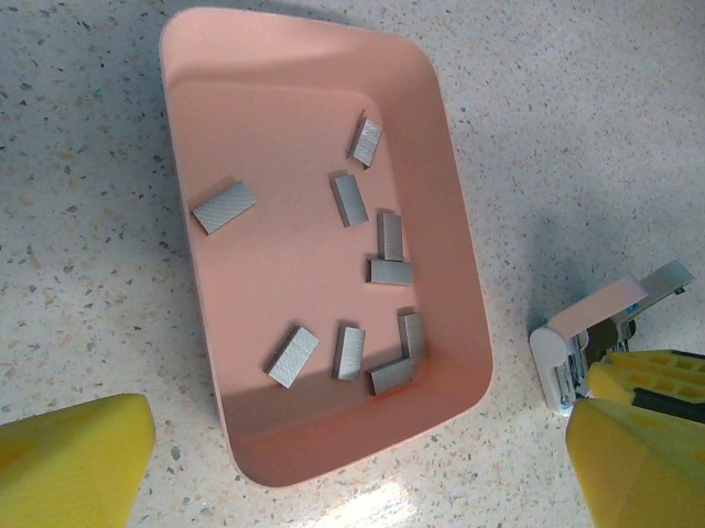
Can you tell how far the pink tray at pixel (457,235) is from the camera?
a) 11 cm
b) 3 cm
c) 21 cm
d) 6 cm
c

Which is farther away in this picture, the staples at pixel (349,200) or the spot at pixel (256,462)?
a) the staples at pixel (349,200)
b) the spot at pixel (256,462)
a

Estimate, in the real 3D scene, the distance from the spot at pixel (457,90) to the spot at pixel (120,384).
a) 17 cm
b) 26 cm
b

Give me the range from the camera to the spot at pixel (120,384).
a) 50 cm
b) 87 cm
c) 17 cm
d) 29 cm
c

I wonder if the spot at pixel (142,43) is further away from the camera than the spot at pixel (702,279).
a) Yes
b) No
b

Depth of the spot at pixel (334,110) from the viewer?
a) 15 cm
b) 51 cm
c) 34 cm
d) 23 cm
d

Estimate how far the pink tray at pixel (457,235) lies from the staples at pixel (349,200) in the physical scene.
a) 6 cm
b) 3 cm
a

